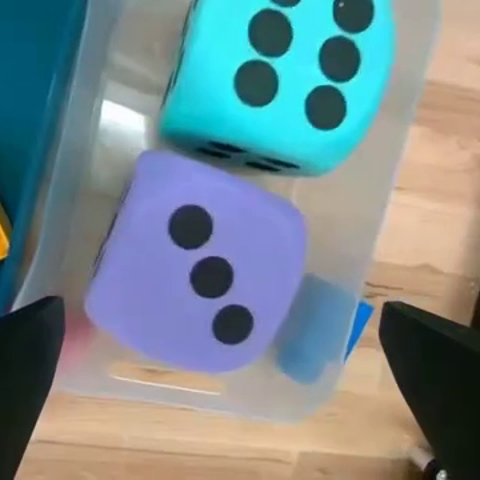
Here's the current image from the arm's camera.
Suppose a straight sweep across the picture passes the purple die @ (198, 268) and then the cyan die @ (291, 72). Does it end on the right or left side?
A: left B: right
B: right
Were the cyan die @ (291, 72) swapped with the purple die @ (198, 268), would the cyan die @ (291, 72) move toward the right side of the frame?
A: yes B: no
B: no
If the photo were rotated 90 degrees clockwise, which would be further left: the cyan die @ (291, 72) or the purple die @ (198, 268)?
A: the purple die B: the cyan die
A: the purple die
